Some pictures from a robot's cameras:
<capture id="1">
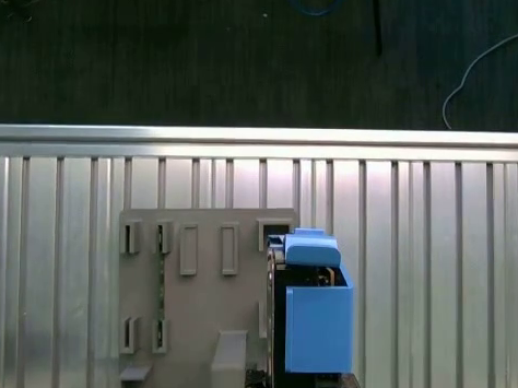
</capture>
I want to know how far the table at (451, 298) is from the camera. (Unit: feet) 1.7 ft.
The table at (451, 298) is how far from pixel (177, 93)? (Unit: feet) 3.5 ft.
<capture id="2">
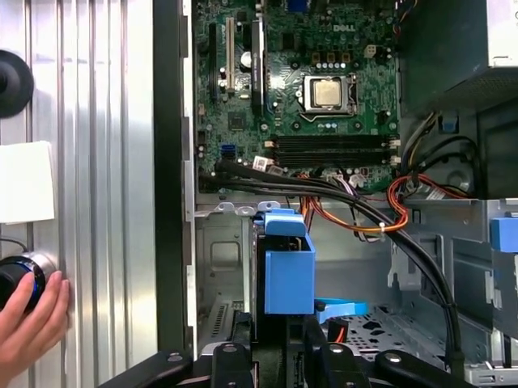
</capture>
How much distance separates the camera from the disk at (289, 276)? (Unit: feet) 0.4 ft.
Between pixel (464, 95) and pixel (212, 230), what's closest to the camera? Pixel (464, 95).
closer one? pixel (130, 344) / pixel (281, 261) Pixel (281, 261).
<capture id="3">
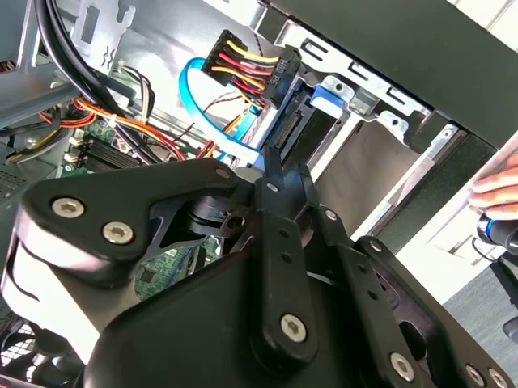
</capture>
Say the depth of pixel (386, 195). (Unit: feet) 0.6 ft.
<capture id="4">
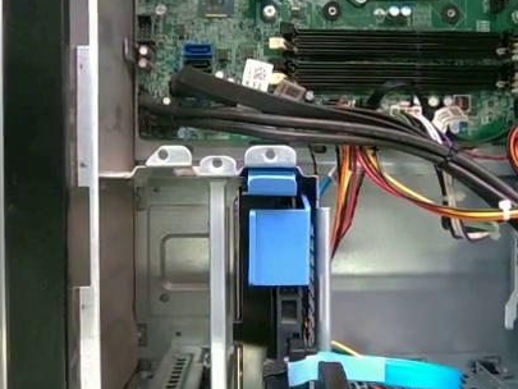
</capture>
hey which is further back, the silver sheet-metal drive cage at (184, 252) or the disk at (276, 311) The silver sheet-metal drive cage.
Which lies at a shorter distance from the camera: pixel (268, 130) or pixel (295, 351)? Pixel (295, 351).
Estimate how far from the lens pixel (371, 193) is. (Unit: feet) 1.1 ft.
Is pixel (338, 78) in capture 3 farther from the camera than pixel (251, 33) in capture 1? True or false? False.
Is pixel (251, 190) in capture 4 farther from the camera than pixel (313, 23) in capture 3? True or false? True.
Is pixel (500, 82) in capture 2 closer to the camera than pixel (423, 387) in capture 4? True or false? False.
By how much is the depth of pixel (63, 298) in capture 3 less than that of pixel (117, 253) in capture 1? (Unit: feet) 1.4 ft.
